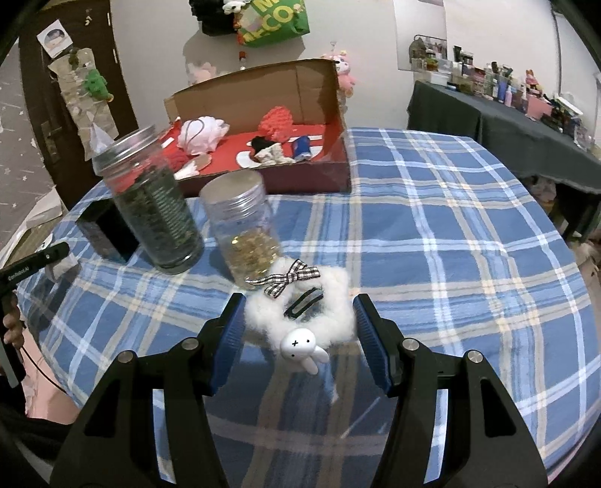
Question: Work out how far the metal lid at (232,195) is from the camera's viewpoint.
Answer: 124 millimetres

Question: What distance is the white plush toy at (299,350) from the camera at?
Answer: 90 millimetres

Question: how wide would u say the metal lid at (232,195) is
Answer: 37 millimetres

